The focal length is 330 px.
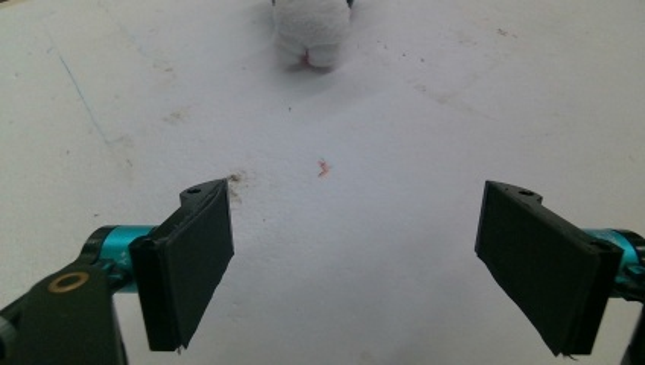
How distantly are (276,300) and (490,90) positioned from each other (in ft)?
0.613

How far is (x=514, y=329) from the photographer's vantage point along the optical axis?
0.131 m

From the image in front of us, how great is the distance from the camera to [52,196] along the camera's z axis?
18.1 centimetres

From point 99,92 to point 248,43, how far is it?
11.4 cm

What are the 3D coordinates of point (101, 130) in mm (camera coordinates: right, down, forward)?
(-142, -34, 211)

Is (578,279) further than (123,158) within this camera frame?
No

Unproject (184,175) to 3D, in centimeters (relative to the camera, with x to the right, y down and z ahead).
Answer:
(-7.8, -0.4, 18.6)

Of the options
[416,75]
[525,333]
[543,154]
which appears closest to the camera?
[525,333]

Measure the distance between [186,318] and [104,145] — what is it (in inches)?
6.87

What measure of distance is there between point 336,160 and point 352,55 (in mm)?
102

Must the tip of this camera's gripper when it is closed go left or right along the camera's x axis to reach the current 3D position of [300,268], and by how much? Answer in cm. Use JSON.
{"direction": "left", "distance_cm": 2.0}

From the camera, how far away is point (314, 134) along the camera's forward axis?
0.655 ft

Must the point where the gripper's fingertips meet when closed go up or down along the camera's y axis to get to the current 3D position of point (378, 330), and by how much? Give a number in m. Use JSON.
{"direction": "down", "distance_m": 0.053}

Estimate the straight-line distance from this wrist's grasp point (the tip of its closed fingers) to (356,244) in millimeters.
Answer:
48

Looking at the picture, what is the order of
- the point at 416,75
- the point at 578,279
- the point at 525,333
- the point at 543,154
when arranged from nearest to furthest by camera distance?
1. the point at 578,279
2. the point at 525,333
3. the point at 543,154
4. the point at 416,75

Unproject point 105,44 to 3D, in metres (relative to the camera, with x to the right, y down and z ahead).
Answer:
(-0.181, -0.115, 0.272)

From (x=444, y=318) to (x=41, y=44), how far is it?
1.193 ft

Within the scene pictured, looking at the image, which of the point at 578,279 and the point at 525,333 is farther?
the point at 525,333

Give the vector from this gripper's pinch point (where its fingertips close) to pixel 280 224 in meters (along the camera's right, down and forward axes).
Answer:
(-0.030, 0.013, 0.051)

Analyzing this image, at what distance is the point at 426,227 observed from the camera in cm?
16.0

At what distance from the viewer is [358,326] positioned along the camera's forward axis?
0.135m

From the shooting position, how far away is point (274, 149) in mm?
194

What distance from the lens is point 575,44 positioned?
0.793ft

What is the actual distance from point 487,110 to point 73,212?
0.803 feet

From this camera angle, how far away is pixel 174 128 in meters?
0.208

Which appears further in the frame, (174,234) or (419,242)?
(419,242)

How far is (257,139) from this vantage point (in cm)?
19.9
